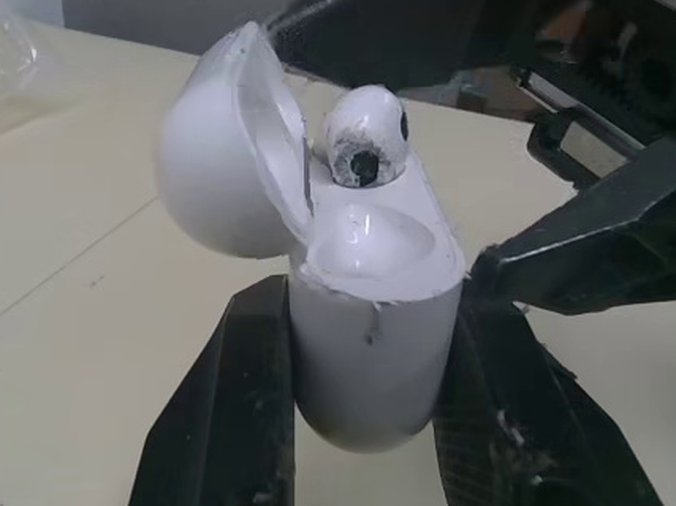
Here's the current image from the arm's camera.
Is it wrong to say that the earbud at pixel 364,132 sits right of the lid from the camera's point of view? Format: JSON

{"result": "no"}

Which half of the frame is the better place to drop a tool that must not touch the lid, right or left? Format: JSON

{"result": "right"}

